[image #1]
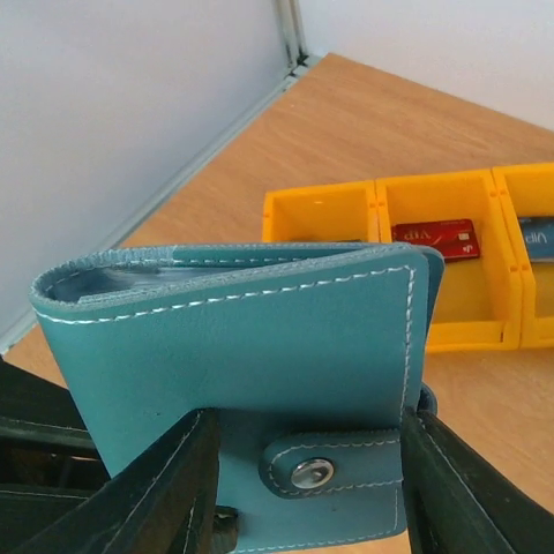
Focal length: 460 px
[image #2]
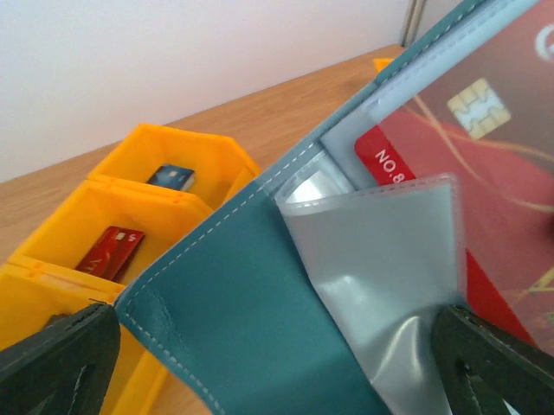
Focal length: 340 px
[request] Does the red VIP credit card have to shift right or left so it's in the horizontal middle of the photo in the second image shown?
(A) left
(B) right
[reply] B
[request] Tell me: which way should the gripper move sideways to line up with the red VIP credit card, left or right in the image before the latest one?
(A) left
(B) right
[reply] B
